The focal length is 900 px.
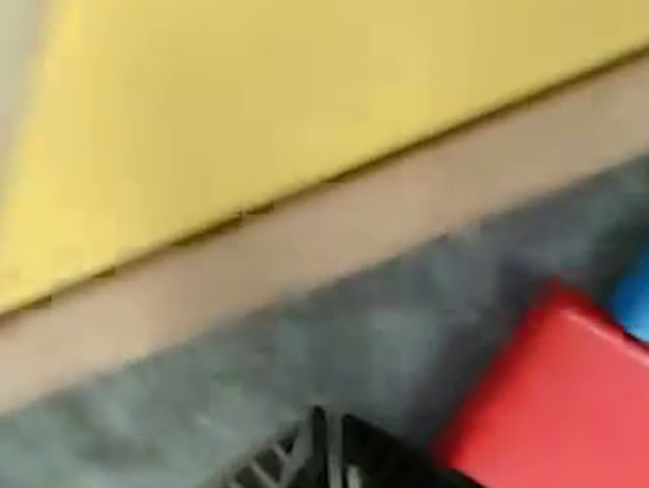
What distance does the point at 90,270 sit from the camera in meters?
0.102

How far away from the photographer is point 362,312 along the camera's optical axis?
10.9 cm

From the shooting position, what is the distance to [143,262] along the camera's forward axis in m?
0.102

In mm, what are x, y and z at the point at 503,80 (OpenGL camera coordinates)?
(18, 17, -93)

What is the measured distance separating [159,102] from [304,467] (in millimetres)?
45

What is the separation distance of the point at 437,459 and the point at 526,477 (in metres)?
0.012

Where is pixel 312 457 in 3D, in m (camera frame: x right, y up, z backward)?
(-0.001, -0.026, -0.109)

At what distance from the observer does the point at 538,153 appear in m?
0.095

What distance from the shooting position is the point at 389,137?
95 millimetres

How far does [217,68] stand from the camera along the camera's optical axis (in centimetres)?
9.3

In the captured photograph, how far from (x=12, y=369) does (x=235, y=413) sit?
0.086 feet

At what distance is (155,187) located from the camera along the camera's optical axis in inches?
3.85

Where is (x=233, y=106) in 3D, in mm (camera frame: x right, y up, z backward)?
(-9, 14, -94)

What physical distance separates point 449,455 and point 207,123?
5.0cm

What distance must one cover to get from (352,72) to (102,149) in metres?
0.027

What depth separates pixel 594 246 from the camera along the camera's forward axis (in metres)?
0.106

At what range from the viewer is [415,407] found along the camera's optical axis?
0.373 feet

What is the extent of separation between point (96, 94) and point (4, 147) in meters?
0.013
